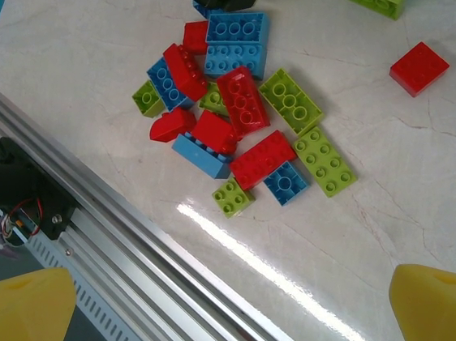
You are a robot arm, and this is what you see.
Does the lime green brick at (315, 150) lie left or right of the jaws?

I'm going with right.

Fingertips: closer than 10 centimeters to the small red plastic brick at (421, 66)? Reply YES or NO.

NO.

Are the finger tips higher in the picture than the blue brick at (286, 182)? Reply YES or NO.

NO.

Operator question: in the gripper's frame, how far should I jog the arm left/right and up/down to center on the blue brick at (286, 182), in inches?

The in-plane displacement from the gripper axis to the blue brick at (286, 182) amounts to 2.2 inches to the right and 3.2 inches down.

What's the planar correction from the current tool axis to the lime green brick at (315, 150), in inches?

You'd move 3.3 inches to the right and 2.1 inches down.

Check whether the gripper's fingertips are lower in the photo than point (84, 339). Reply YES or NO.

NO.

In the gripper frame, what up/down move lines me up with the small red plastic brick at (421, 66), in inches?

Shift 1.1 inches up.

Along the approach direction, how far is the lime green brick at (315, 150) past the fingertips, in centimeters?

21.4 centimeters from the fingertips.

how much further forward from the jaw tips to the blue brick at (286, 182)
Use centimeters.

Around 20.2 centimeters forward.

